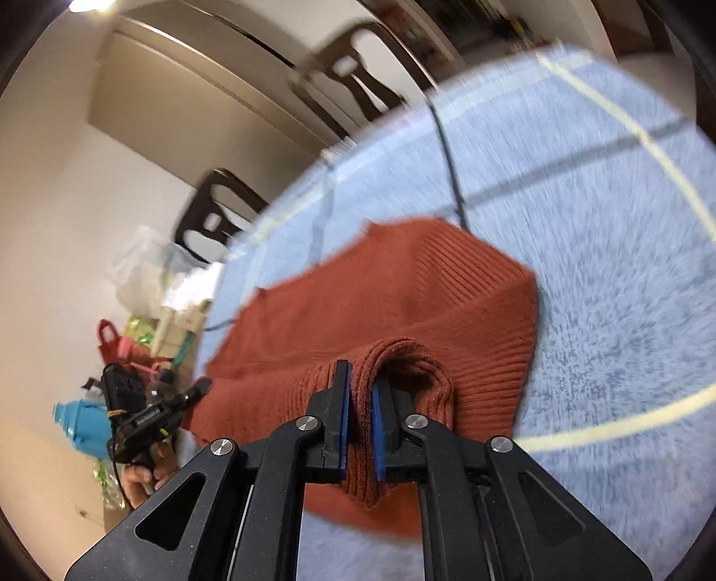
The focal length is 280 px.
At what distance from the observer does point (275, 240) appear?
0.403m

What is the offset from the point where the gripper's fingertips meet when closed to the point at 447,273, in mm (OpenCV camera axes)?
(53, -52, 27)

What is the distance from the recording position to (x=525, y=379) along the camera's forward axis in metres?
0.107

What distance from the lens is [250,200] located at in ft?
2.388

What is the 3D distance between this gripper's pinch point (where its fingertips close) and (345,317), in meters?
0.081

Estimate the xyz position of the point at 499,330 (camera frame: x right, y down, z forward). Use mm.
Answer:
(68, 14, 118)

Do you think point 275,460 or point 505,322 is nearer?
point 275,460

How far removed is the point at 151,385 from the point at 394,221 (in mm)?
721

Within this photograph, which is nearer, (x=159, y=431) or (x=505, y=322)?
(x=505, y=322)

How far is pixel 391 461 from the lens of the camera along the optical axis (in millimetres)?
68

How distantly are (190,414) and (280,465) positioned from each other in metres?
0.300

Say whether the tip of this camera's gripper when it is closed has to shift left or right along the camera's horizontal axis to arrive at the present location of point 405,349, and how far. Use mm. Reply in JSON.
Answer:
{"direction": "right", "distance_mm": 22}

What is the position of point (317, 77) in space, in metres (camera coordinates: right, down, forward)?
(-0.146, -0.854, 0.791)

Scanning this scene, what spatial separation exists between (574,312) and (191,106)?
3.958ft

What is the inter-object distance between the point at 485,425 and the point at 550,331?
54 mm

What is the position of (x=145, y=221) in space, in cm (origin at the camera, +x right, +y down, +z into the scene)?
(-89.2, -33.7, 89.0)

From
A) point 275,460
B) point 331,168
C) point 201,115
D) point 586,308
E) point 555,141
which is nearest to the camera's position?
point 275,460

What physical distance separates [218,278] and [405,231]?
49.4 cm

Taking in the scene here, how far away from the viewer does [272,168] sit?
3.261 ft

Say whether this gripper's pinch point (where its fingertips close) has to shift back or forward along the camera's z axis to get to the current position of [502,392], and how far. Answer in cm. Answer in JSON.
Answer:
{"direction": "back", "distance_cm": 2.2}

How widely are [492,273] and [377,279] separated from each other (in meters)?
0.085

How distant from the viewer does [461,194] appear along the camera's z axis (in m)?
0.183

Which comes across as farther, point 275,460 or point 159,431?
point 159,431

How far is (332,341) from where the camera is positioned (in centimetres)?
20.8

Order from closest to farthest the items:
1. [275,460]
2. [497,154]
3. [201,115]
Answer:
1. [275,460]
2. [497,154]
3. [201,115]

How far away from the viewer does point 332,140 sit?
927 mm

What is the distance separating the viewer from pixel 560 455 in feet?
0.258
